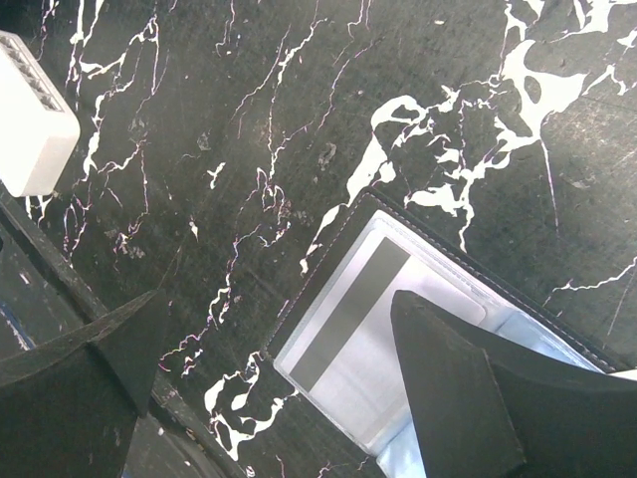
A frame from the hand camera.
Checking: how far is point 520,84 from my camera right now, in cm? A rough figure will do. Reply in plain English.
In camera coordinates, point 520,84 has a depth of 16 cm.

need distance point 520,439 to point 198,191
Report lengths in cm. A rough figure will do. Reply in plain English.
distance from point 520,439 to point 198,191 is roughly 20 cm

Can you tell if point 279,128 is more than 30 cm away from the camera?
No.

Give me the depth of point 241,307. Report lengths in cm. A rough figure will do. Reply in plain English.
In this image, the depth of point 241,307 is roughly 23 cm.

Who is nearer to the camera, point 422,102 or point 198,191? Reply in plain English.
Comparing point 422,102 and point 198,191, the smaller distance from the camera belongs to point 422,102.

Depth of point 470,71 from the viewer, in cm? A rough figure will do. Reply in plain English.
Point 470,71 is at a depth of 17 cm.

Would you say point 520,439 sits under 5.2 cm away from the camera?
No.

